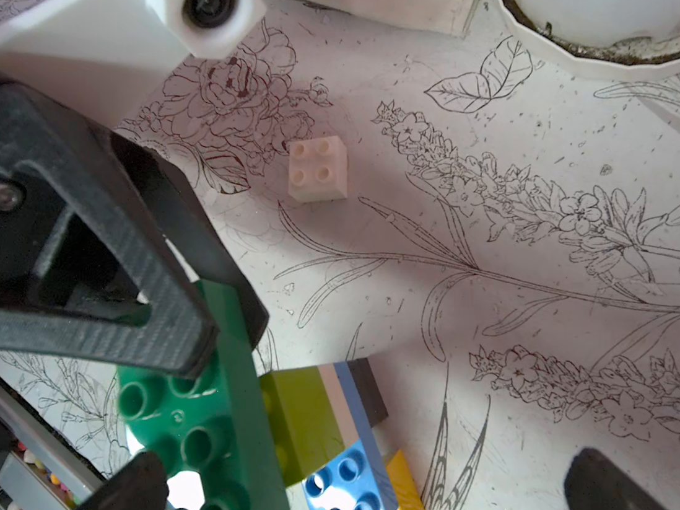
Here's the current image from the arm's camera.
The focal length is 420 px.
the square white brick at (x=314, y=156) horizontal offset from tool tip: 32mm left
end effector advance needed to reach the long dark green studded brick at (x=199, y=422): 13mm
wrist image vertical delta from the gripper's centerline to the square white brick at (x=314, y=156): 15mm up
